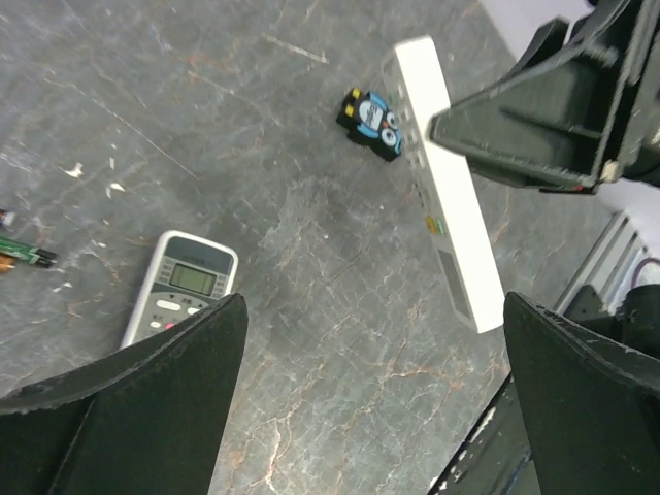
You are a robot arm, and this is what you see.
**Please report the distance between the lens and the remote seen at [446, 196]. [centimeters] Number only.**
21.2

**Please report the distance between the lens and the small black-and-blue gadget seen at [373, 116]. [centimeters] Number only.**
43.2

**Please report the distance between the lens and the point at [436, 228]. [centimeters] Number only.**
23.0

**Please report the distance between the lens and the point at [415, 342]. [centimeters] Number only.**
39.9

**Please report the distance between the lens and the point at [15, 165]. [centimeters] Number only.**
29.5

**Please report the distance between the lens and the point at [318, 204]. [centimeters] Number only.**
39.3

